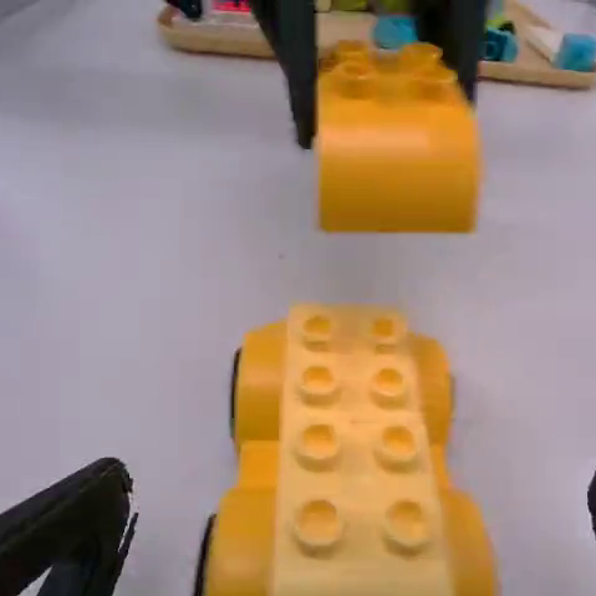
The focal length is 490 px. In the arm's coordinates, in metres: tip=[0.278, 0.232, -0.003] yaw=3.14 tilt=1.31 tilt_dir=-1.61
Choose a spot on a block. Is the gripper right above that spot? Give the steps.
Block: at (395, 162)
Where the gripper would land: (363, 484)
Error right in the picture ≈ 0.001 m
Error up in the picture ≈ 0.039 m
Picture right, in the arm's axes = (cos(yaw), sin(yaw)) = (cos(3.14), sin(3.14)) = (-1.000, 0.002)
Picture up, in the arm's axes = (-sin(yaw), cos(yaw)) = (-0.002, -1.000)
Move = error right * picture right + error up * picture up = 0.001 * (-1.000, 0.002) + 0.039 * (-0.002, -1.000) = (-0.001, -0.039) m
New position = tip + move = (0.278, 0.232) + (-0.001, -0.039) = (0.277, 0.193) m
Distance to move = sqrt((-0.001)^2 + (-0.039)^2) = 0.039 m
Lined up (within 0.02 m)? 0.039 >= 0.02, so no
